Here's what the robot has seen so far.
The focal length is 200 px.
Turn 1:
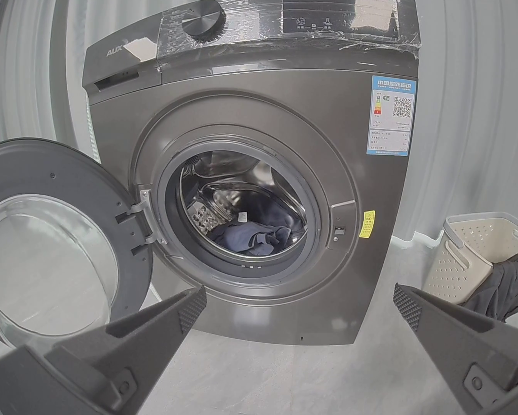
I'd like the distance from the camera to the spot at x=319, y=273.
0.391 meters.
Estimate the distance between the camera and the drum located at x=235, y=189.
0.708 meters.
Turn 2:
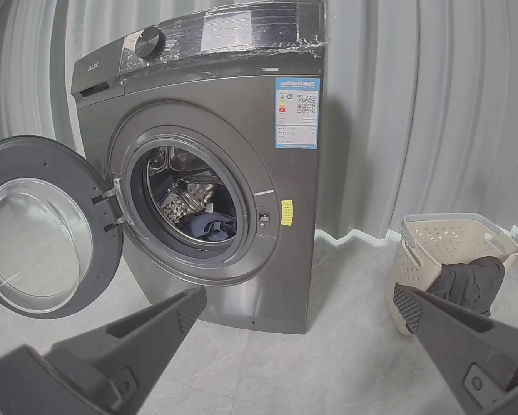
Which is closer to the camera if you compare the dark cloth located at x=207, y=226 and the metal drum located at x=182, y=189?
The dark cloth.
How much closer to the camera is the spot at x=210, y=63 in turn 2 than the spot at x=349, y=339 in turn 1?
0.240 meters.
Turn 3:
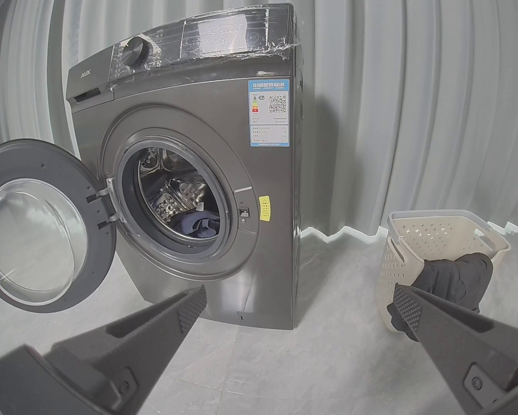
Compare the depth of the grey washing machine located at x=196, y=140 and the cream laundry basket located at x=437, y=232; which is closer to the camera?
The grey washing machine.
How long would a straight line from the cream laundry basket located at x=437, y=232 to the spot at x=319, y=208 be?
0.558 meters.
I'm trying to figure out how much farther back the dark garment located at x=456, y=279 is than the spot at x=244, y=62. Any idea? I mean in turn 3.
0.054 meters.
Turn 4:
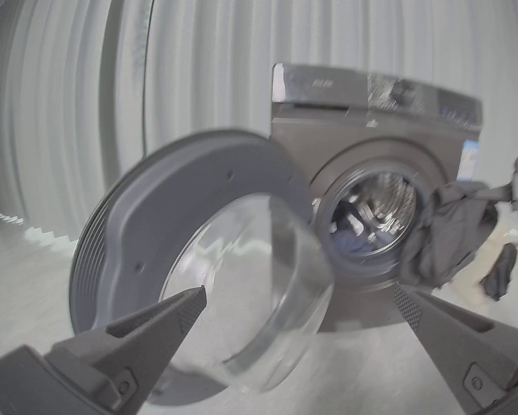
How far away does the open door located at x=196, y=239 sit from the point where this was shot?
0.215 meters.
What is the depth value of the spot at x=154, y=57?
0.804 meters.
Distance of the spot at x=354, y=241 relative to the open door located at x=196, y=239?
0.575 meters.
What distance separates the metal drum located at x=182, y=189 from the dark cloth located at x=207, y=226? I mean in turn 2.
0.295 meters.
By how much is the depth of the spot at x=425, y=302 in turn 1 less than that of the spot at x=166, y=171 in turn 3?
0.729 meters.
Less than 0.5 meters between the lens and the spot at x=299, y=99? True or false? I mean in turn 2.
True.
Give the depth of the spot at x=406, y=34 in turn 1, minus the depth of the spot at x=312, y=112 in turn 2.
-0.126 meters.
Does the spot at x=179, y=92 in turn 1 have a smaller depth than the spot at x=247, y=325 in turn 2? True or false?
True.
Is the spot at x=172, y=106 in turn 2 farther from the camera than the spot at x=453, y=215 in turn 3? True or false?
False.
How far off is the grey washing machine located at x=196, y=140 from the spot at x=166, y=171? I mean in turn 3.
0.493 meters.
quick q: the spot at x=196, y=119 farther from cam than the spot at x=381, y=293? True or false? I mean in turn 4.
True.
